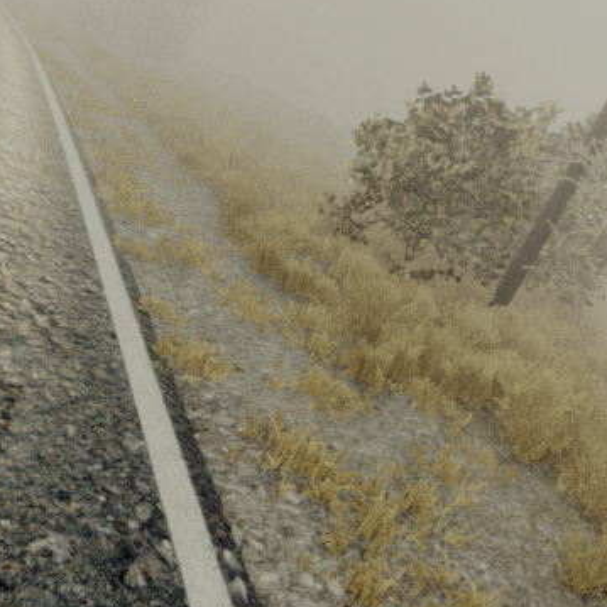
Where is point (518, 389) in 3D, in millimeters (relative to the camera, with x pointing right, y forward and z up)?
(1790, 4369, -719)

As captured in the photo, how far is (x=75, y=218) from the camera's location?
16.4 feet

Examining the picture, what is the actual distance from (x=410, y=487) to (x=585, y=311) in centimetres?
855

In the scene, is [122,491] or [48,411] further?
[48,411]

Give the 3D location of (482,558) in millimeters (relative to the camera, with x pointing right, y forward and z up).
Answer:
(1019, 2968, -1445)

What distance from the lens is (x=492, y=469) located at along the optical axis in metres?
3.90

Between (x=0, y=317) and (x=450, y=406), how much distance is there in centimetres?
340

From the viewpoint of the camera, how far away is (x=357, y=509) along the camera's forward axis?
297 centimetres

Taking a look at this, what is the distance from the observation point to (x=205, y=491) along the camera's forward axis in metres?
2.53

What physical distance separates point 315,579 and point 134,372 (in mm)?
1502

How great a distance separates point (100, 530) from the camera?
206 cm

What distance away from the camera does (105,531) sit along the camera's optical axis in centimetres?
206

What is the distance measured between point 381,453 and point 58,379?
6.65 ft

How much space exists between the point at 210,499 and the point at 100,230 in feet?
10.7

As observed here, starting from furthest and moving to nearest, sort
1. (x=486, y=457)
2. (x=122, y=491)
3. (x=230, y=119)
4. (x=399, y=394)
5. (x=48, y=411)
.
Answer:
(x=230, y=119) > (x=399, y=394) > (x=486, y=457) > (x=48, y=411) > (x=122, y=491)

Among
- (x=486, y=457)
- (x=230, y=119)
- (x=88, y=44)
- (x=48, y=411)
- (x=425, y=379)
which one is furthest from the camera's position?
(x=88, y=44)

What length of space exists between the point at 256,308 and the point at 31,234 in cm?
190

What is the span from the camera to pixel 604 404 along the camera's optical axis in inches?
234

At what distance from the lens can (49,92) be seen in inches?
429

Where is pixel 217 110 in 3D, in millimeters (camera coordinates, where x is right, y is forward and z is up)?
(-3049, 19951, 6943)

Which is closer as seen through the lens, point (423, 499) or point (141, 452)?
point (141, 452)

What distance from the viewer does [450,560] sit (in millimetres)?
2861

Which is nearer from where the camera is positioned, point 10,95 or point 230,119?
point 10,95
